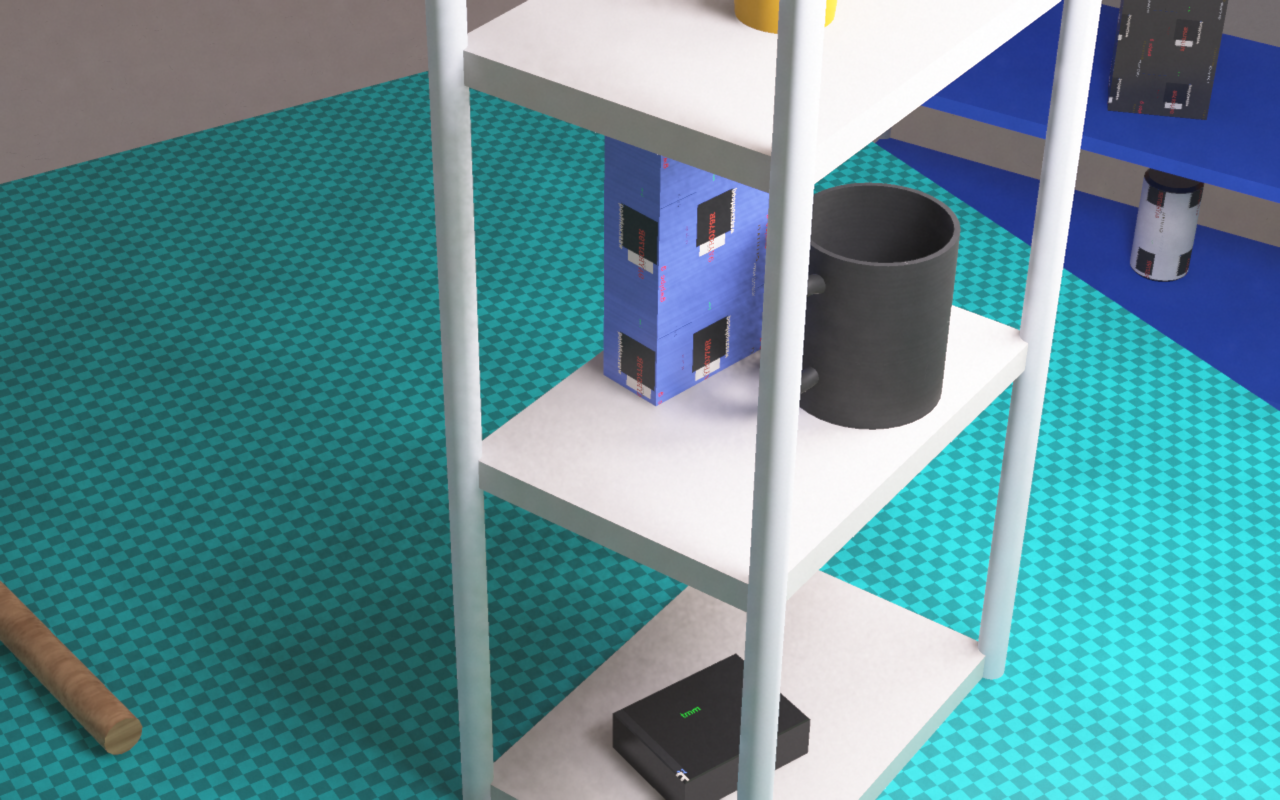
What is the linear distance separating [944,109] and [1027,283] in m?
1.172

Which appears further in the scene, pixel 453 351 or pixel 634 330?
pixel 634 330

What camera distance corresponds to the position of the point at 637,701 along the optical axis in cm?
125.0

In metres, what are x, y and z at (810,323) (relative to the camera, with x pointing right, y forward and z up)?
(0.087, 1.111, 0.039)

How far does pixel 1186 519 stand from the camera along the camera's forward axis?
1469 mm

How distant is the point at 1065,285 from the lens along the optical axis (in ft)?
5.615

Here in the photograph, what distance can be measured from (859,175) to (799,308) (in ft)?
3.114

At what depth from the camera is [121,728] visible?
126.4 centimetres

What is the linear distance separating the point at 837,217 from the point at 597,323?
53.3cm

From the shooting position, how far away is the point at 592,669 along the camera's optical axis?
4.394 feet

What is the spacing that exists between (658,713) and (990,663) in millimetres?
222

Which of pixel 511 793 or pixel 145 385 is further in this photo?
pixel 145 385

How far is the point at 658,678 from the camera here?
1308 millimetres

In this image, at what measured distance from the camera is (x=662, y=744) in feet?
4.008

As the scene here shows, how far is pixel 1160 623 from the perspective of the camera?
1.381 metres

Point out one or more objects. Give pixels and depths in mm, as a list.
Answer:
- mug (877, 307): 1086 mm

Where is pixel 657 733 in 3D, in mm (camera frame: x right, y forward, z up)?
(10, 1229, -188)

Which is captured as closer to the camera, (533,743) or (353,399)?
(533,743)
